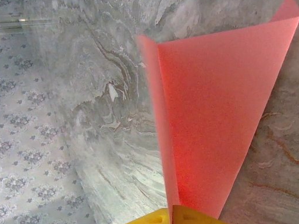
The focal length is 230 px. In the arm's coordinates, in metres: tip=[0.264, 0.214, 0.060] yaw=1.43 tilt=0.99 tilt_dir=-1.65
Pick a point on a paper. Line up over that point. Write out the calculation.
Paper: at (216, 109)
Spot straight below the gripper: (246, 177)
Offset right in the image ≈ -0.016 m
Offset up in the image ≈ 0.034 m
Image right, in the arm's axes = (cos(yaw), sin(yaw)) = (cos(1.43), sin(1.43)) = (0.140, 0.990)
Image up, in the arm's axes = (-sin(yaw), cos(yaw)) = (-0.990, 0.140)
Move = offset right × image right + offset up × image up = -0.016 × (0.140, 0.990) + 0.034 × (-0.990, 0.140) = (-0.036, -0.011) m
Target = tip + move = (0.264, 0.214) + (-0.036, -0.011) = (0.228, 0.203) m
Length of the move = √((-0.036)² + (-0.011)²) = 0.038 m
Already lined up (within 0.02 m)? 0.038 ≥ 0.02, so no
